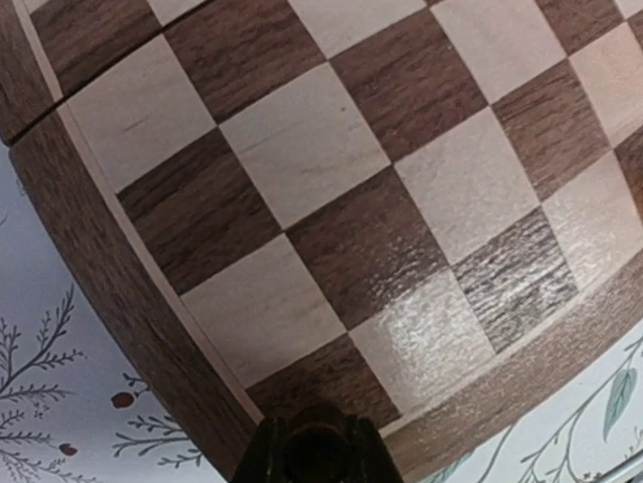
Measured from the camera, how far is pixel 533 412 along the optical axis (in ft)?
0.472

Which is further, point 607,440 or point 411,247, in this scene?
point 607,440

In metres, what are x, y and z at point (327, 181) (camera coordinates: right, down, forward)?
(0.002, -0.014, 0.104)

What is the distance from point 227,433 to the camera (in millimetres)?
111

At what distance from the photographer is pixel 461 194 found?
10.6 cm

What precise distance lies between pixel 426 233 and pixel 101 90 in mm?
89

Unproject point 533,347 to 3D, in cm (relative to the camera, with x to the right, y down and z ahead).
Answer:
(6.0, 3.1, 11.4)

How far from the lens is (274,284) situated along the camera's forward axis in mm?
106

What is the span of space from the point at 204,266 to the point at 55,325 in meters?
0.070

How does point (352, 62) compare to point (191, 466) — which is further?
point (191, 466)

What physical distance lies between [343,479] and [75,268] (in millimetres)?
82

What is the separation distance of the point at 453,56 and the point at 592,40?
0.047 m

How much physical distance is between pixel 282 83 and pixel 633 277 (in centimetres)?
11.7

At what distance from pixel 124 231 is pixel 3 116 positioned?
4.9 centimetres

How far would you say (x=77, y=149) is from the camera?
0.098 m

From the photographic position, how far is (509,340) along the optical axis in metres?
0.113

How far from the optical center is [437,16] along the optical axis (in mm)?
100

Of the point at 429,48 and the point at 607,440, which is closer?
the point at 429,48

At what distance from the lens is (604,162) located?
108 mm

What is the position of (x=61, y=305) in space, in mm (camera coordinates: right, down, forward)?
(-85, 22, 128)

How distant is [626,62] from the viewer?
4.13 inches
